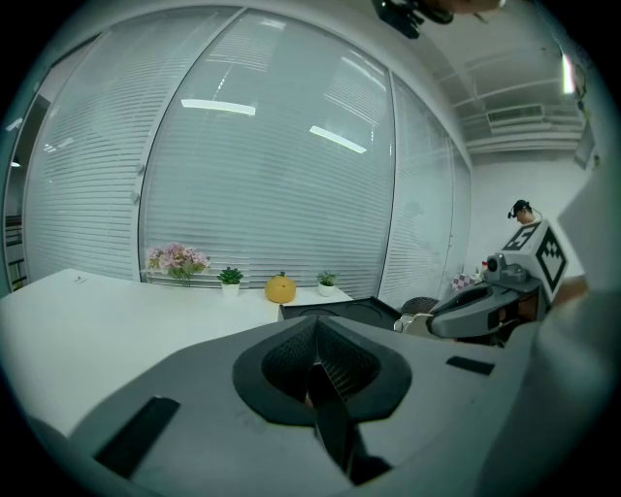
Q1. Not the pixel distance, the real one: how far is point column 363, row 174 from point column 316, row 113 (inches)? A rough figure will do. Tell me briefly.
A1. Point column 363, row 174 and point column 316, row 113 are 13 in apart.

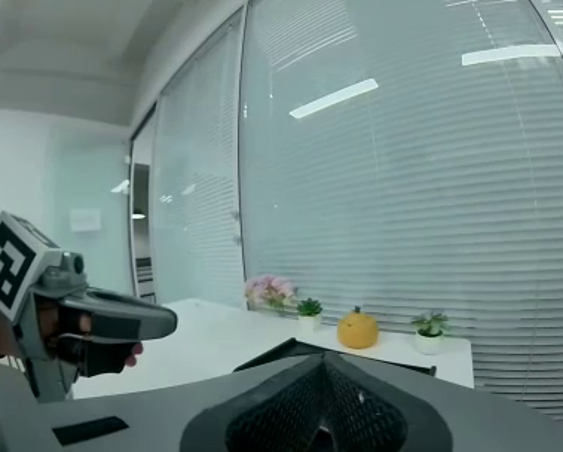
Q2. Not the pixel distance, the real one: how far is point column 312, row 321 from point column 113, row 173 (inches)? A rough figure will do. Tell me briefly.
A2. Point column 312, row 321 and point column 113, row 173 are 114 in apart.

